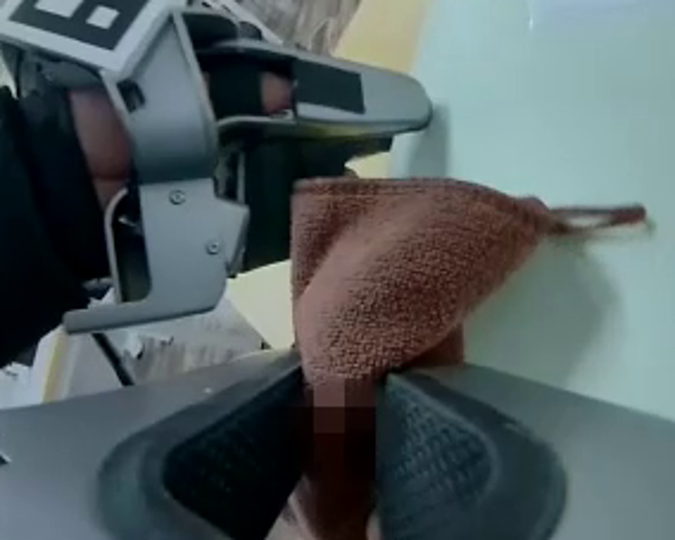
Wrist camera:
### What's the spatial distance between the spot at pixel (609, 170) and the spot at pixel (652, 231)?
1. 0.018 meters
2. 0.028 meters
2.

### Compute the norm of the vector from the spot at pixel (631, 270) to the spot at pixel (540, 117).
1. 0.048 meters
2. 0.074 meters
2.

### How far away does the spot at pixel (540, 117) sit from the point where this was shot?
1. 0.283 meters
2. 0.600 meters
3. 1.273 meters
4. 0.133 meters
4.

